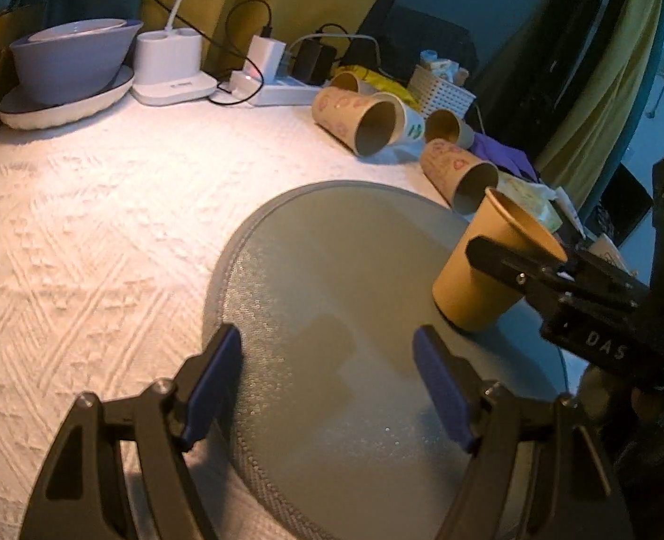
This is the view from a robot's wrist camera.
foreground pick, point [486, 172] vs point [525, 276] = point [525, 276]
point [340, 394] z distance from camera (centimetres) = 12.8
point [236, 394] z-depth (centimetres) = 11.0
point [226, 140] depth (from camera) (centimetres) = 23.5
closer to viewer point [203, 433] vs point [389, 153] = point [203, 433]
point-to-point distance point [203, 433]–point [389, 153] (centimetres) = 35.9
